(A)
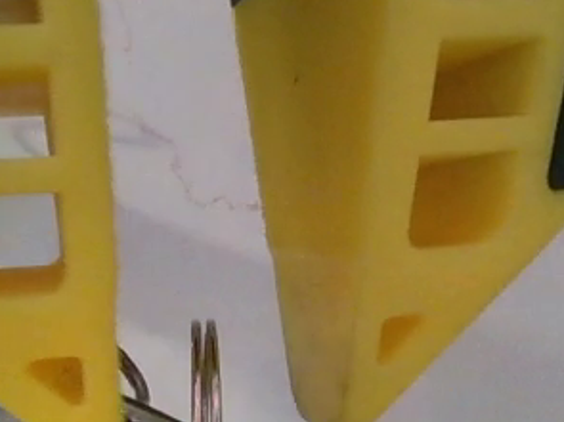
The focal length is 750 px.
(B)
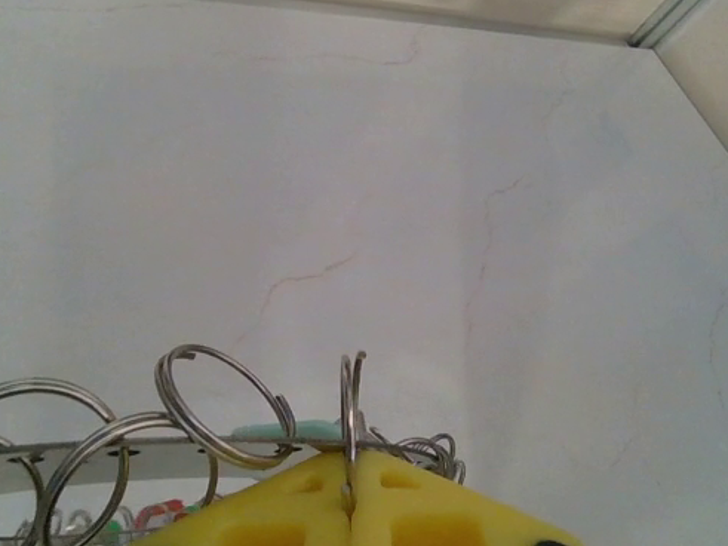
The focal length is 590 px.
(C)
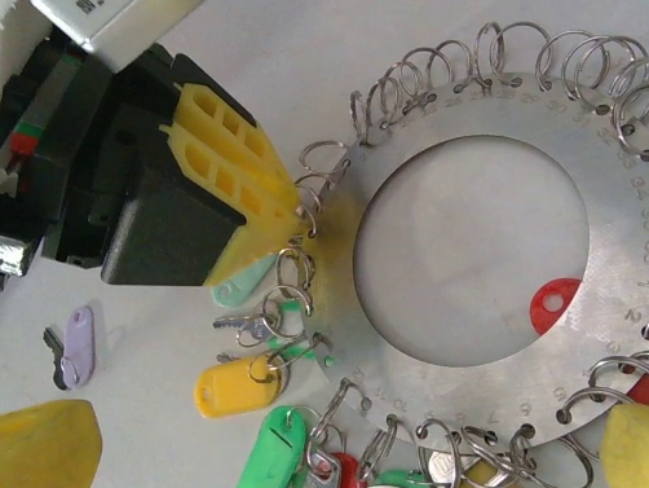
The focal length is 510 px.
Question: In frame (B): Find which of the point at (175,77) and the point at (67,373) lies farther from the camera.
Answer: the point at (175,77)

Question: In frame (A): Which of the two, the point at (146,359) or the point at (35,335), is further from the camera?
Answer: the point at (146,359)

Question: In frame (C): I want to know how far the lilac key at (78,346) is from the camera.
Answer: 29.5cm

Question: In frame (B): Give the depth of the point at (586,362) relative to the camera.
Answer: 49.4cm

